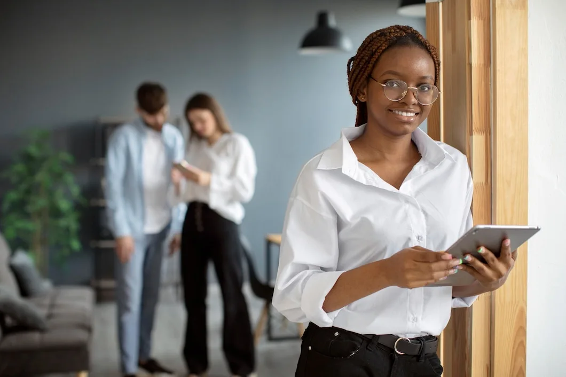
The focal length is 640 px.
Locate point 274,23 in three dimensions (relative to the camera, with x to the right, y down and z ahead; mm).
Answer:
(-99, -1863, 7195)

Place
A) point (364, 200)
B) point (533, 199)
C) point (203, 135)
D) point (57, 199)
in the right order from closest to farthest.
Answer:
point (364, 200) < point (533, 199) < point (203, 135) < point (57, 199)

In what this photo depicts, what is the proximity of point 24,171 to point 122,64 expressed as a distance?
1.54 metres

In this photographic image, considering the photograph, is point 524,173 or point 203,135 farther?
point 203,135

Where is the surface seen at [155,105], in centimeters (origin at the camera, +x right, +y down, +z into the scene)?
(-78, -51, 392)

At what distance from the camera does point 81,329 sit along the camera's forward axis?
379cm

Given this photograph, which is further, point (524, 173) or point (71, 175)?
point (71, 175)

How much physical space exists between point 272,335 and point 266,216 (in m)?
2.38

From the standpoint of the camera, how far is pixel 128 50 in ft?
22.4

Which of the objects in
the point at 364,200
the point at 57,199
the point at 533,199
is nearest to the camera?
the point at 364,200

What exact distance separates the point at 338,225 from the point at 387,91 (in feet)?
1.06

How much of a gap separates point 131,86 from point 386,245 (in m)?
5.80

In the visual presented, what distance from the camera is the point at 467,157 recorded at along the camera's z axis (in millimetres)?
1701

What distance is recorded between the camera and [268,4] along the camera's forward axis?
7.18 meters

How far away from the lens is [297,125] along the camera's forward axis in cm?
725

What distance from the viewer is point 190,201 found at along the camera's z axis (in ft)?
12.6

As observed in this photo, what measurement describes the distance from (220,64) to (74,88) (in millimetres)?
1577

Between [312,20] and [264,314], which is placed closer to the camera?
[264,314]

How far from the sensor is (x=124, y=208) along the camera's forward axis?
388cm

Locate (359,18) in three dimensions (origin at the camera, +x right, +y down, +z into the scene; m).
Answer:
(0.90, -2.02, 7.57)

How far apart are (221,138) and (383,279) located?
2.71 m

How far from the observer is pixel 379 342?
1445 millimetres

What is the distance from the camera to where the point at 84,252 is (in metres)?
6.74
